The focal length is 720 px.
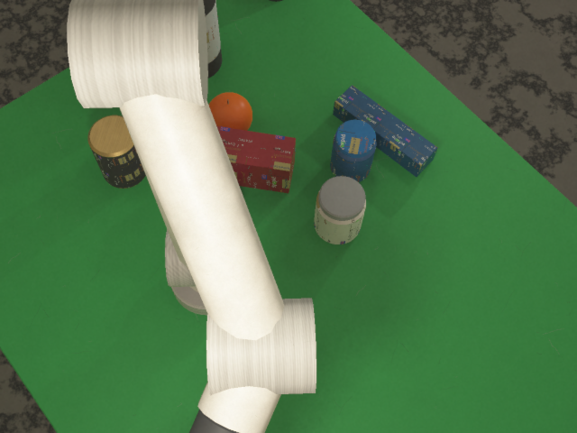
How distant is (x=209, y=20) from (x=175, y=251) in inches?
15.69

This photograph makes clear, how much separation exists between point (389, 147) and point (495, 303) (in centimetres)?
29.8

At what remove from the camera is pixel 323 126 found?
1.229m

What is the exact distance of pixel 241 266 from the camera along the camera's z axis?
0.594 m

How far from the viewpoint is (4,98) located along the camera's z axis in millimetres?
2356

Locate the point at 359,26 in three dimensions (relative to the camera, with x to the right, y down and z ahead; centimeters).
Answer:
(12.9, -34.7, 132.1)

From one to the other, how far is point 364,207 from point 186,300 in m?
0.297

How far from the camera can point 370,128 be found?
111.4cm

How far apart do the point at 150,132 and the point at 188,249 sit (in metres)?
0.103

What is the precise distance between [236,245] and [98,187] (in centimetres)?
64.7

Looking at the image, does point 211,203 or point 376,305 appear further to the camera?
point 376,305

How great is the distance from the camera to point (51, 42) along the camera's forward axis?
2.455m

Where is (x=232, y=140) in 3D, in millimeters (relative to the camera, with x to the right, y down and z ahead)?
(-88, -119, 1126)

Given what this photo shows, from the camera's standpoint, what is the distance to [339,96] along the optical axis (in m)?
1.256

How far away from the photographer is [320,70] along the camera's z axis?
50.32 inches

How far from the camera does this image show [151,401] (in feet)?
3.378

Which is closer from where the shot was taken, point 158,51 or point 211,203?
point 158,51

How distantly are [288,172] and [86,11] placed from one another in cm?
61.3

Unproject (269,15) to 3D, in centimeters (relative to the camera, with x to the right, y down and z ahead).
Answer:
(-3.6, -36.9, 132.9)

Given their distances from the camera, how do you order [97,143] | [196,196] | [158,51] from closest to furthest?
[158,51], [196,196], [97,143]

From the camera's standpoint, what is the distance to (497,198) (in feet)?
3.860

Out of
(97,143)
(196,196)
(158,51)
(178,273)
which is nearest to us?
(158,51)

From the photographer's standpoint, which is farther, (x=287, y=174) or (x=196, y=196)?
(x=287, y=174)
